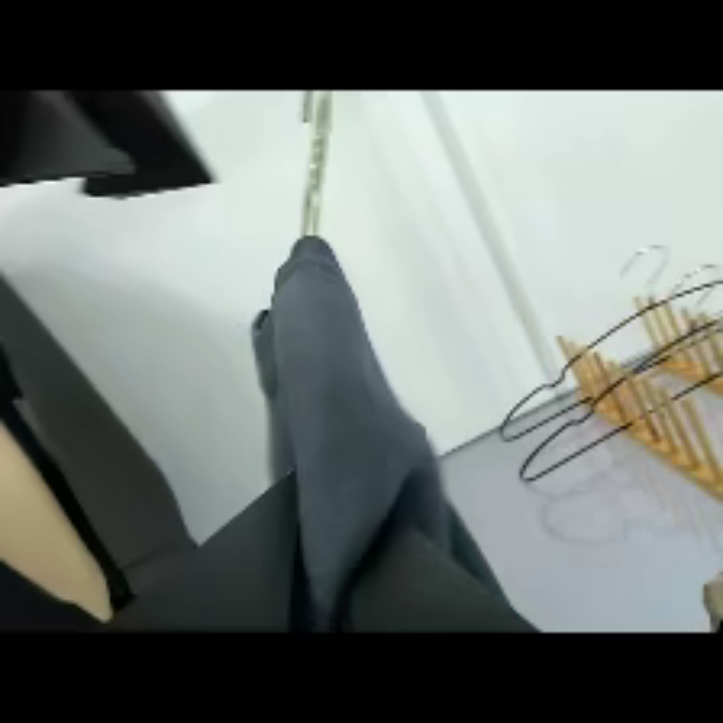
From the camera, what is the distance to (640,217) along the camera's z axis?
1.123m

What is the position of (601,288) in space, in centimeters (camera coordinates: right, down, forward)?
(44.6, -17.3, 115.1)

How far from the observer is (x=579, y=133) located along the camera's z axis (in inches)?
43.36

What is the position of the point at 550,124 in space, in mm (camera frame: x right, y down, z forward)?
(350, -409, 1101)

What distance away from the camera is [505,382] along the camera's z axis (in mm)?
1195

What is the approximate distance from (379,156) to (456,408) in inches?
16.27

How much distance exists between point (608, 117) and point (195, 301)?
0.670m

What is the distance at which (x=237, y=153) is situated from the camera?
106.7cm

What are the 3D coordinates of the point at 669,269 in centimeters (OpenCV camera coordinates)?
(54.3, -20.0, 113.5)

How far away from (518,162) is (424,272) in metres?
0.211

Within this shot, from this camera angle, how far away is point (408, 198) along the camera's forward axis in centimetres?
112.7

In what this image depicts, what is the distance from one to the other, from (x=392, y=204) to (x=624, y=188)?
0.348m

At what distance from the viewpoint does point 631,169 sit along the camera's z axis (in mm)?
1110

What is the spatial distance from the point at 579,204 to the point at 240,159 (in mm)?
514

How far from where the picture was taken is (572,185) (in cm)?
112.0

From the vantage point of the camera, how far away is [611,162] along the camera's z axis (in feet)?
3.639

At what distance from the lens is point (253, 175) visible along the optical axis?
1.074 meters

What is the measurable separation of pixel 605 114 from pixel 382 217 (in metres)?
0.356
